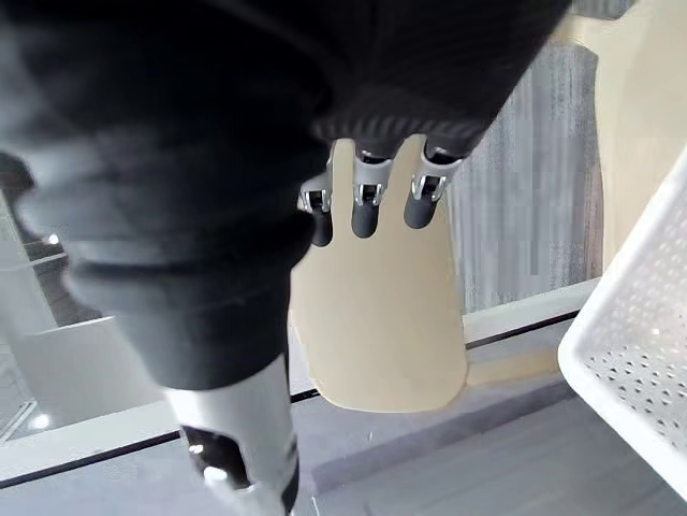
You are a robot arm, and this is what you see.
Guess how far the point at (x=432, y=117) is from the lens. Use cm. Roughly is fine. 7 centimeters
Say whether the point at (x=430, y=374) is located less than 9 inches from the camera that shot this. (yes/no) No
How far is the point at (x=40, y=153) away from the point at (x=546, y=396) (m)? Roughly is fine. 0.65 meters
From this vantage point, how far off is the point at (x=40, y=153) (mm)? 40 millimeters
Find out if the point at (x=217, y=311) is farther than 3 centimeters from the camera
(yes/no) Yes
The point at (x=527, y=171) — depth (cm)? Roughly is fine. 88 centimeters
